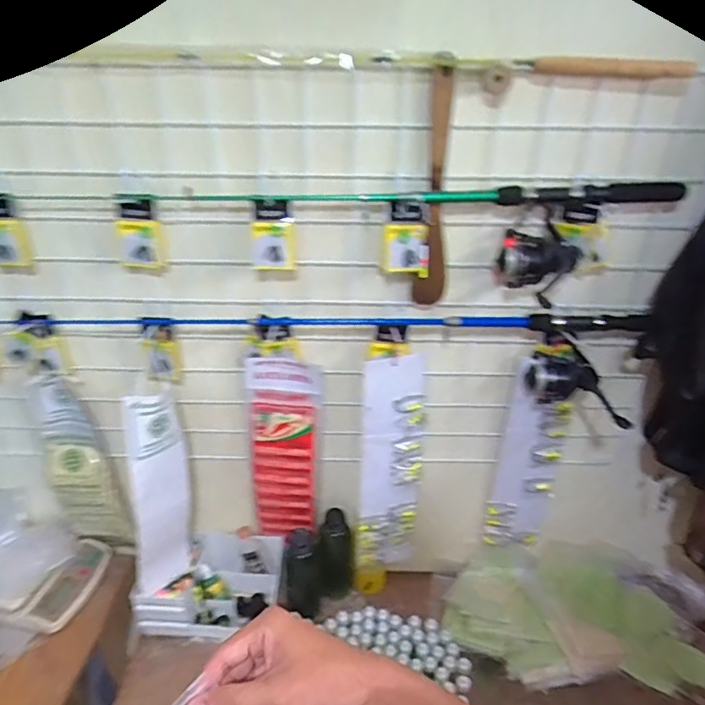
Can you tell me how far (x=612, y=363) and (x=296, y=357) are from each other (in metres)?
0.479

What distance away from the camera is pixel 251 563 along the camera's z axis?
3.230 ft

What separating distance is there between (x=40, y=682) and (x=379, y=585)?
551mm

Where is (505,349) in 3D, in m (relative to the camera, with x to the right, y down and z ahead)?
(0.223, -0.004, 0.791)

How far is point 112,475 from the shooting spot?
90.3 centimetres

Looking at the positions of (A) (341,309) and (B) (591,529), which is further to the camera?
(B) (591,529)

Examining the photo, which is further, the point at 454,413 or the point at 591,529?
the point at 591,529

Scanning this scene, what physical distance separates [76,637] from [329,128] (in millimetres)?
849

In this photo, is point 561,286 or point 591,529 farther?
point 591,529

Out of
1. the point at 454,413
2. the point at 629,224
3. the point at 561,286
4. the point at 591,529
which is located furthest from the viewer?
the point at 591,529

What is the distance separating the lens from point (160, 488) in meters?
0.818

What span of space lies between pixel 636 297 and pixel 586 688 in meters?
0.616

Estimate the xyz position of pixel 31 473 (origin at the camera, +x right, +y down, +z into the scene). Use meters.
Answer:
(-0.543, 0.205, 0.920)

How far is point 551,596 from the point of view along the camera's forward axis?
0.989 m

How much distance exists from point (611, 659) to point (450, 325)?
62.6 centimetres

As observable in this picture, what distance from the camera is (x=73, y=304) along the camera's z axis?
2.554ft

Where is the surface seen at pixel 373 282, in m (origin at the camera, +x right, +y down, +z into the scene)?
(0.029, -0.097, 0.756)

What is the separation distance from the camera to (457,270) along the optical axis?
2.420 feet

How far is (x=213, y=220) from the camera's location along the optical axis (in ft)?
2.308

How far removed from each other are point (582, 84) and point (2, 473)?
105.0 centimetres

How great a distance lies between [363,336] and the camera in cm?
77.5

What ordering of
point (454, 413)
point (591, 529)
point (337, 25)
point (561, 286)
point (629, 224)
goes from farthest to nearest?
point (591, 529), point (454, 413), point (561, 286), point (629, 224), point (337, 25)

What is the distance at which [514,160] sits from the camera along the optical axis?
67.8 cm
